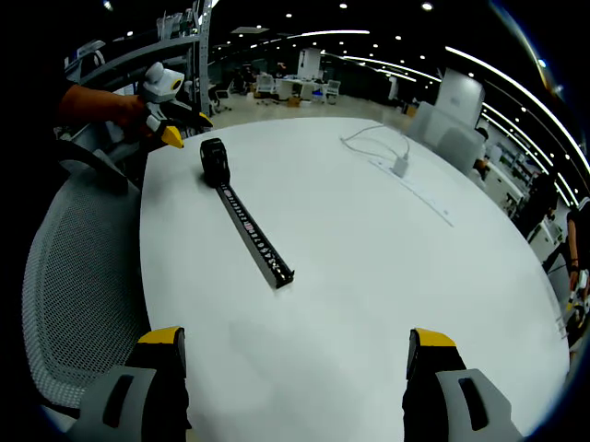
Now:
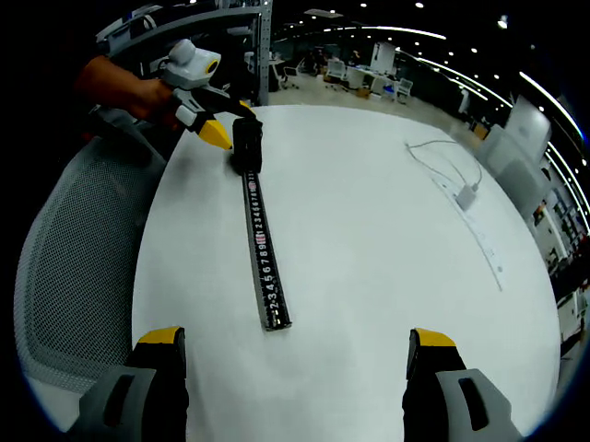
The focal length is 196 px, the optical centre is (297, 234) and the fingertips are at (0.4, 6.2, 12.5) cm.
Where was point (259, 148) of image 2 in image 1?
[225, 163]
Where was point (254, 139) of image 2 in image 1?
[221, 155]
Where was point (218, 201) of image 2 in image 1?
[201, 210]
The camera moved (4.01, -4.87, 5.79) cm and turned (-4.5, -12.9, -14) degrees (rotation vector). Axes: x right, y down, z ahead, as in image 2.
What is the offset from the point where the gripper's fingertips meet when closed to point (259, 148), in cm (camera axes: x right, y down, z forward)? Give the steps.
Same point in image 1: (225, 163)
Lens distortion: too large to triangulate
Depth: about 28.6 cm
Right of the camera: about -6.1 cm
Down from the camera: about -13.7 cm
Offset = (right, down, depth) - fingertips = (-6.1, -13.7, 28.6) - (0.4, 6.2, 12.5) = (-6.5, -19.9, 16.1) cm
Would closing now pinch that exact spot? no
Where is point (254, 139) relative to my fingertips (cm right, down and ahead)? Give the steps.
Same point in image 1: (221, 155)
Lens distortion: too large to triangulate
Depth: about 27.5 cm
Right of the camera: about -6.7 cm
Down from the camera: about -14.9 cm
Offset = (right, down, depth) - fingertips = (-6.7, -14.9, 27.5) - (0.4, 6.2, 12.5) = (-7.1, -21.1, 15.0) cm
Would closing now pinch that exact spot? no
